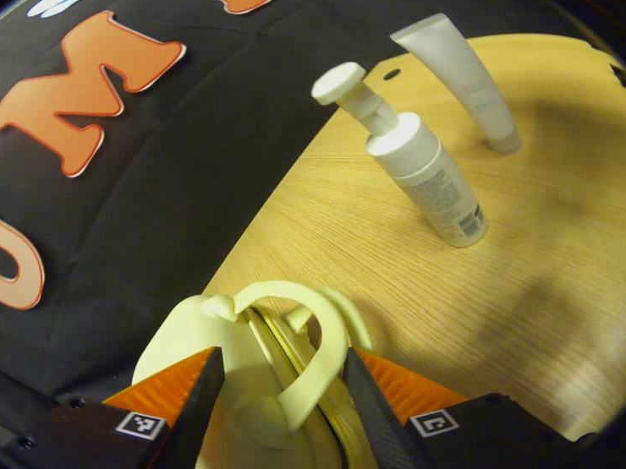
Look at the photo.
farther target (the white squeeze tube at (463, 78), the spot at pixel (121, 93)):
the spot at pixel (121, 93)
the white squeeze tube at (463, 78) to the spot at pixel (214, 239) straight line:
637 millimetres
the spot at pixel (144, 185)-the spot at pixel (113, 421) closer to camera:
the spot at pixel (113, 421)
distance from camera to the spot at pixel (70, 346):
484 millimetres
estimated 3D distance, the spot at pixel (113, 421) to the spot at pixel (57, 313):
746 millimetres
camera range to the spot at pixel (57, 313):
445 millimetres
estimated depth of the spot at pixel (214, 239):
651 millimetres
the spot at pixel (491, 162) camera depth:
262 millimetres
